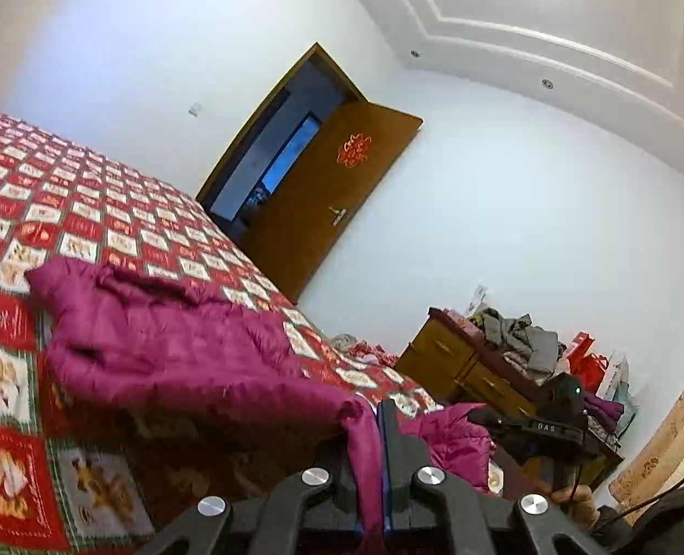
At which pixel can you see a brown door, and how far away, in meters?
(332, 197), 2.801 meters

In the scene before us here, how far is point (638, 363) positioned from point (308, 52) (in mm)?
3239

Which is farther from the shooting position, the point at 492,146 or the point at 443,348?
the point at 492,146

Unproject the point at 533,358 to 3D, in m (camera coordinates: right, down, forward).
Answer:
(0.833, 0.335, 1.261)

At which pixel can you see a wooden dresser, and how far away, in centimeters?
(463,372), 141.6 centimeters

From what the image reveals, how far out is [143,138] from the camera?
1.946m

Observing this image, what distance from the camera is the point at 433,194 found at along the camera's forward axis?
94.61 inches

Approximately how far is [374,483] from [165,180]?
2684 mm

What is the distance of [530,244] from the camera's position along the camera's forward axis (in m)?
1.885

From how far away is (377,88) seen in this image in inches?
119.60

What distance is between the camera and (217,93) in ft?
7.005

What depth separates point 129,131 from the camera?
6.036 ft

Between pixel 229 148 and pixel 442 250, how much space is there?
1827 millimetres

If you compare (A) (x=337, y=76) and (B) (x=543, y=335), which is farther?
(A) (x=337, y=76)

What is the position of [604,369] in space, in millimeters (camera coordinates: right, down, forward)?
(1376, 441, 1322)

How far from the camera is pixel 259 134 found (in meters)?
4.183

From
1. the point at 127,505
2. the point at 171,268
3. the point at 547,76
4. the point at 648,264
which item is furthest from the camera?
the point at 547,76

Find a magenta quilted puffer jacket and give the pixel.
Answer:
[173, 350]

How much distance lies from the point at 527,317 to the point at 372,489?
6.565ft

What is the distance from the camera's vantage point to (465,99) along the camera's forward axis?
252.0 centimetres
